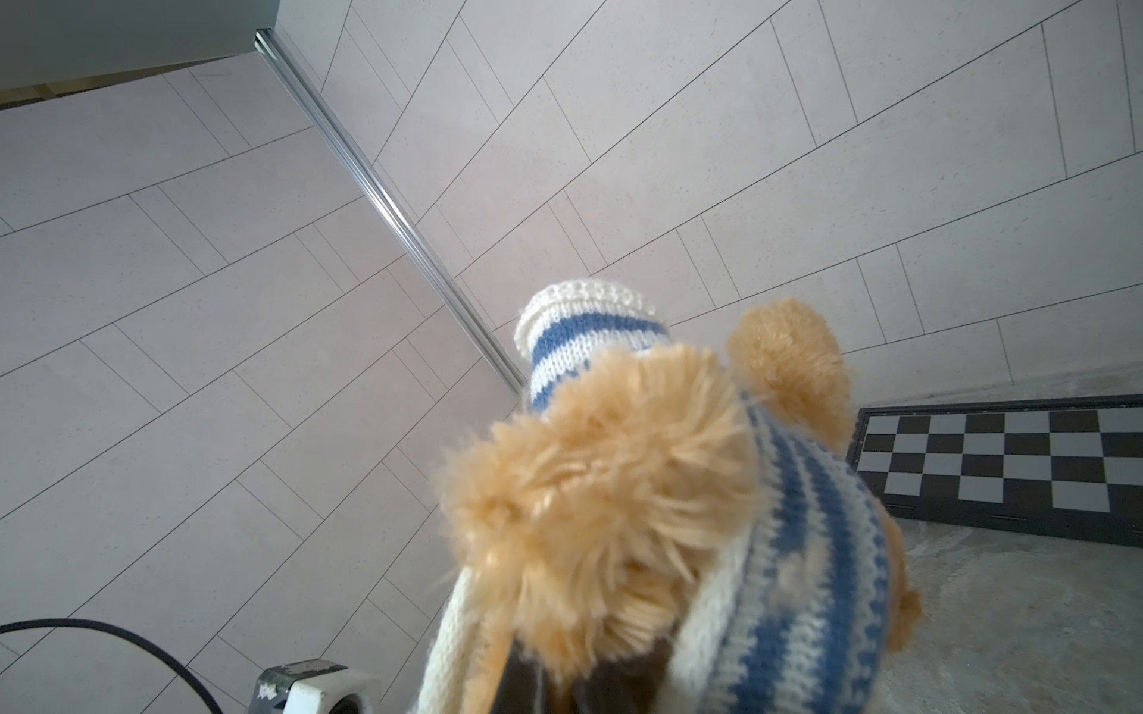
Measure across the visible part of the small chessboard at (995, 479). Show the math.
Real size: about 12.7 cm
Edge pixels: (995, 403), (995, 528)
Size in pixels = 528 - 403 = 125 px
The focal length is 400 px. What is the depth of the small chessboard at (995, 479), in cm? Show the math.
Depth = focal length * real size / size in pixels = 400 * 12.7 / 125 = 40.6 cm
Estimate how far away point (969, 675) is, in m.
0.31
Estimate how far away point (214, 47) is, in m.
0.66
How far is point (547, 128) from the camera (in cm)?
57.0
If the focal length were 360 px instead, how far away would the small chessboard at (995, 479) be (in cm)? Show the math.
Depth = focal length * real size / size in pixels = 360 * 12.7 / 125 = 36.6 cm
